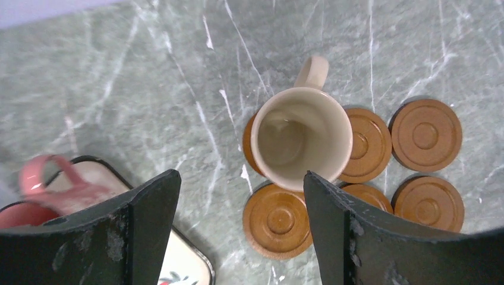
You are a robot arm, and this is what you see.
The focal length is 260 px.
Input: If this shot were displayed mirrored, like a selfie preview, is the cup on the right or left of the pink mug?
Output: Left.
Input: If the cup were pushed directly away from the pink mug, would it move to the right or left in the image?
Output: Right.
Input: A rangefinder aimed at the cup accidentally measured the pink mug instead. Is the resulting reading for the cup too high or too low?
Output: Too low.
